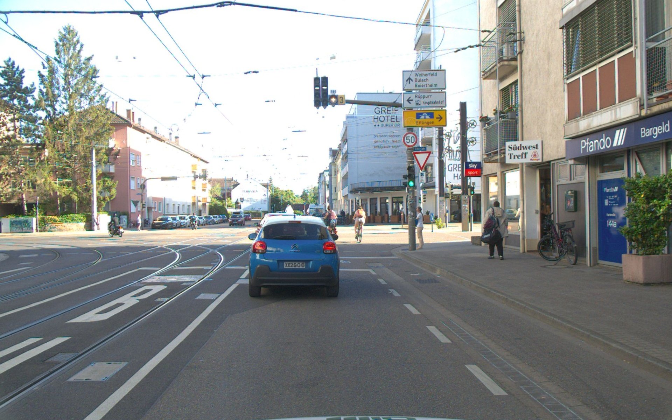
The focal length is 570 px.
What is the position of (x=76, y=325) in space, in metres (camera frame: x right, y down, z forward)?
(-3.69, 1.58, 7.87)

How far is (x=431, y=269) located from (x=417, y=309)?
20.7 feet

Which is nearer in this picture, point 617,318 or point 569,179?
point 617,318

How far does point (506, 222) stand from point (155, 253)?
13233 mm

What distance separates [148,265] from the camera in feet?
56.2

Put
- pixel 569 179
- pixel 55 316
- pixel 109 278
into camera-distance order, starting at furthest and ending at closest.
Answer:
pixel 569 179 → pixel 109 278 → pixel 55 316

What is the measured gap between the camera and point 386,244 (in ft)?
86.9

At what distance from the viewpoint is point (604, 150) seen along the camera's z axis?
11.9m

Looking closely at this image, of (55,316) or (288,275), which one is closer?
(55,316)

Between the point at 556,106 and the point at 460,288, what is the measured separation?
6.63 m

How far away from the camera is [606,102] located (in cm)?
1170

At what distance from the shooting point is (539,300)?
898cm

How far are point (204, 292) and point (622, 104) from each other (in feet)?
29.2

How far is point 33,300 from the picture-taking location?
10.2 metres

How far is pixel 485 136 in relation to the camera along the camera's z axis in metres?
19.6

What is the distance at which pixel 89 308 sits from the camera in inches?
372

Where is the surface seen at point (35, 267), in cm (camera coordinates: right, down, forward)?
(-917, 174, 1697)

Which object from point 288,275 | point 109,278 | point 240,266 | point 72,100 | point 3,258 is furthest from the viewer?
point 72,100

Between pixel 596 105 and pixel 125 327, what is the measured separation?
10.1m

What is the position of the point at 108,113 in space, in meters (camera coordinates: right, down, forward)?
(-24.14, -9.22, 58.53)

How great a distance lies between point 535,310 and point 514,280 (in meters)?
3.13

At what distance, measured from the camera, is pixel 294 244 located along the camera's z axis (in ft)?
32.9

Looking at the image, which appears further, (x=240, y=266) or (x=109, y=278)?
(x=240, y=266)
